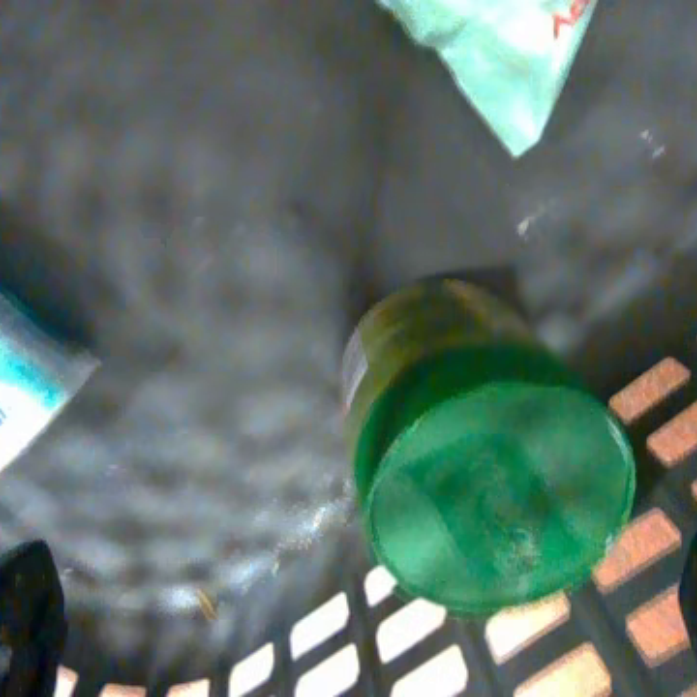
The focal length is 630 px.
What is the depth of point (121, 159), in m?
0.191
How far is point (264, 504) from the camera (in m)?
0.241
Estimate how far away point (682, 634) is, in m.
0.157
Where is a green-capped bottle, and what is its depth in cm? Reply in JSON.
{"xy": [492, 454], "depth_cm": 14.9}
